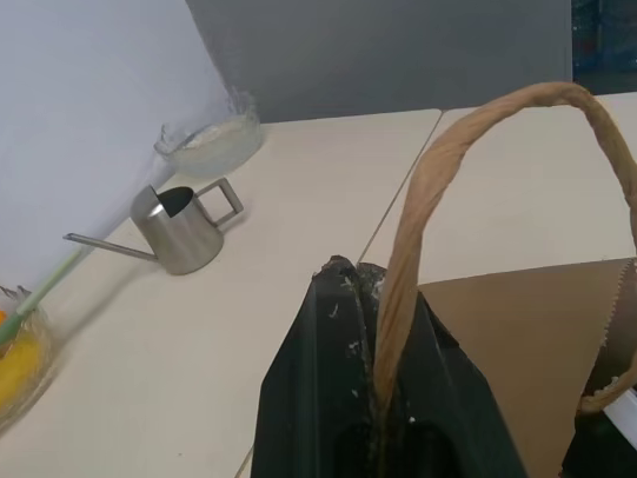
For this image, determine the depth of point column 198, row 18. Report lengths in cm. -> 80.2
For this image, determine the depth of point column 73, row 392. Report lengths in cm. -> 42.0
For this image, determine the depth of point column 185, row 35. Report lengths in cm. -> 79.3
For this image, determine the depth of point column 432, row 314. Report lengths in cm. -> 6.9
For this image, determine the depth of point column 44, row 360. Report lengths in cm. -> 44.1
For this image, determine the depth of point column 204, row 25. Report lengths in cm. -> 80.6
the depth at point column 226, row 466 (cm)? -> 30.8
